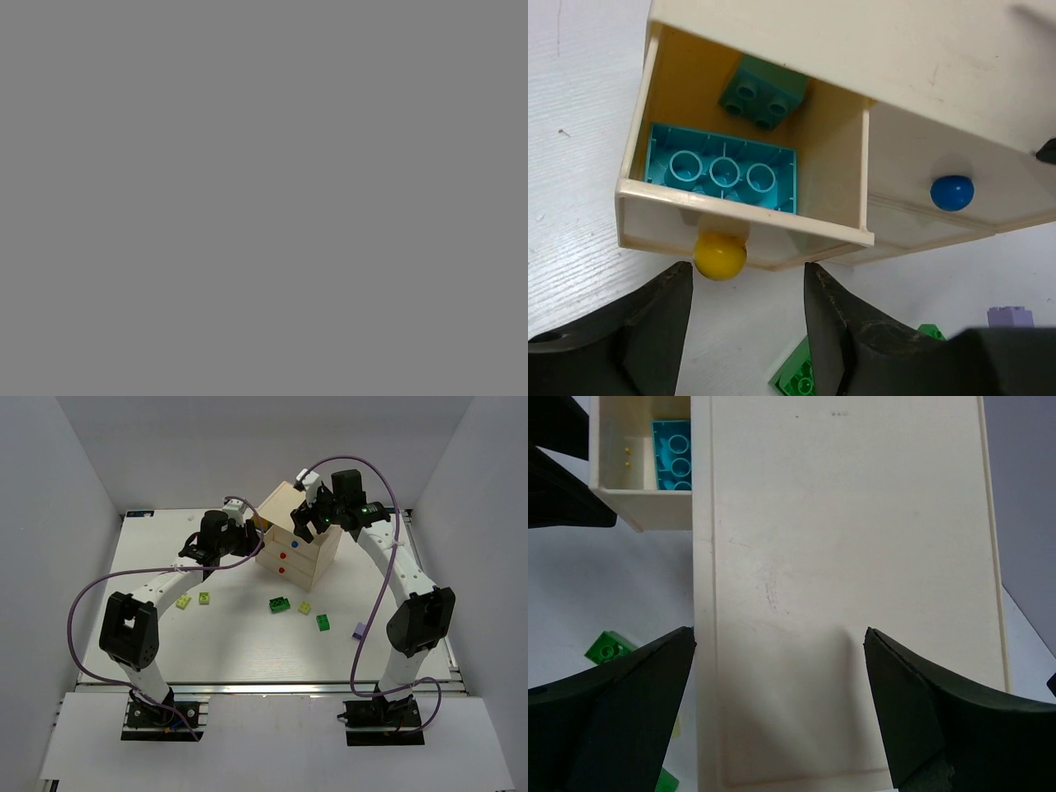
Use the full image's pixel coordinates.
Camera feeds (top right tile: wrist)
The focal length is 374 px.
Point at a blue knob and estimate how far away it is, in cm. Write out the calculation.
Position in the image: (952, 192)
Opposite edges: (952, 175), (952, 211)
Size in the image = 211 − 175 = 36 px
Actual size ≈ 1.8 cm
Distance = focal length × actual size ÷ size in the image = 374 × 1.8 ÷ 36 = 18.7 cm
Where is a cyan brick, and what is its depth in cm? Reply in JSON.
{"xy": [721, 171], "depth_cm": 15.5}
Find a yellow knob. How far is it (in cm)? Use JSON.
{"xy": [719, 255], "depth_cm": 13.1}
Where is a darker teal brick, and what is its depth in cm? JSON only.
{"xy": [763, 91], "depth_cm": 15.9}
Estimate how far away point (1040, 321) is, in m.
0.47
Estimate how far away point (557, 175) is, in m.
0.31
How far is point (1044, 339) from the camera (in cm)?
3.3
